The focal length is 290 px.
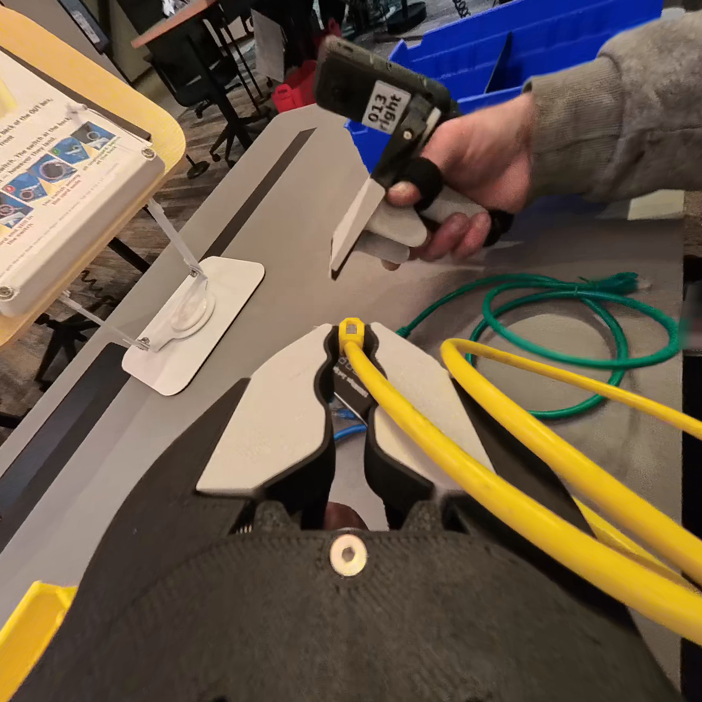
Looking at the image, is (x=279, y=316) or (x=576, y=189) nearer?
(x=576, y=189)

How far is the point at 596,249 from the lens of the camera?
10.74 inches

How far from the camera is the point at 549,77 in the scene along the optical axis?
21.6 centimetres

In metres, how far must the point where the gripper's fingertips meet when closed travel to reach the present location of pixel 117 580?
0.113

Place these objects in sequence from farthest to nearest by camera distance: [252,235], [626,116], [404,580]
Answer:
1. [252,235]
2. [626,116]
3. [404,580]

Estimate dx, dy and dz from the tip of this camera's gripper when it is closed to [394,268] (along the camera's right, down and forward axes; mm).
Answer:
(40, -67, 132)

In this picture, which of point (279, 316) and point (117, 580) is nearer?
point (117, 580)

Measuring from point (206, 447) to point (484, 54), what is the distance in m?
0.573

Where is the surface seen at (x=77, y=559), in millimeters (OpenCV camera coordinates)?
(-285, 217, 306)

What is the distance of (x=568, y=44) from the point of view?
0.358m

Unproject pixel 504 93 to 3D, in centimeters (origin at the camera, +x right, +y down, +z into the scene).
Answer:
(13.9, -23.3, 26.6)

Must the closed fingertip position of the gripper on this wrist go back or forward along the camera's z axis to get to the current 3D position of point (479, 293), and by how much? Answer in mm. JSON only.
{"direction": "forward", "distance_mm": 152}

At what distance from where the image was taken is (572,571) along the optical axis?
0.161 feet

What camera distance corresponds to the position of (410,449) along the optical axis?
7.1 centimetres

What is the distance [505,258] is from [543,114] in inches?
4.67

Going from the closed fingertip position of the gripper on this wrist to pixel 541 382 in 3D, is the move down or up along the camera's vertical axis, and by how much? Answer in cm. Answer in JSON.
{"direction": "down", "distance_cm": 3.5}

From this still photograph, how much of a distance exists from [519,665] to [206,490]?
5.9cm

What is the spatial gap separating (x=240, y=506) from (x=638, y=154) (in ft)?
1.105

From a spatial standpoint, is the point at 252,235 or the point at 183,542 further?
the point at 252,235

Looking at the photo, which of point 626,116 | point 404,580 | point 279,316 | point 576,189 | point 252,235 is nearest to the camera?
point 404,580

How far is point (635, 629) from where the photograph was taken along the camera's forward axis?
0.044m

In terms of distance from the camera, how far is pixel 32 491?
0.383 meters

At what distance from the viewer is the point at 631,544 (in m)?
0.119

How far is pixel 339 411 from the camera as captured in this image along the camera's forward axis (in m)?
0.283

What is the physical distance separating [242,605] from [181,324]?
1.490ft

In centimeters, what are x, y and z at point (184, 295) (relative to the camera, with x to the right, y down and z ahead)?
(-26.6, -8.8, 47.0)

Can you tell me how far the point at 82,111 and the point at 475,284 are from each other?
0.451m
